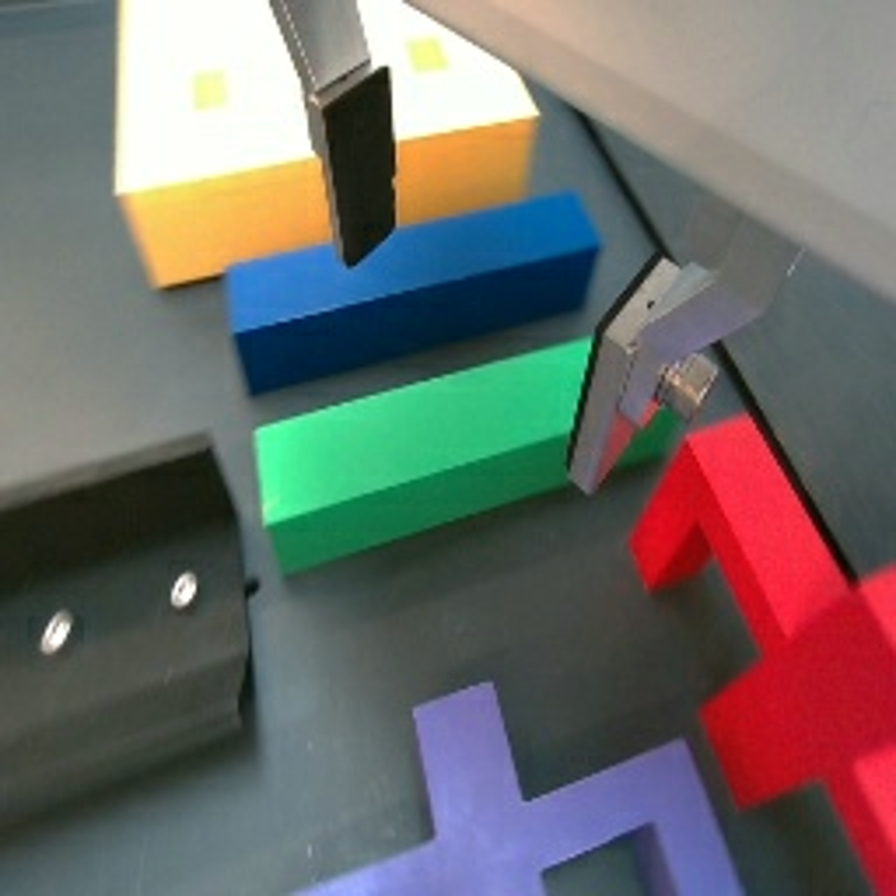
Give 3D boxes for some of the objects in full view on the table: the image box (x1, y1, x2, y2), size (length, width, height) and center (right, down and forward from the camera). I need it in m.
1. blue rectangular block: [224, 192, 598, 392]; [0.194, 0.038, 0.037]; [-0.015, -0.064, 0.301] m

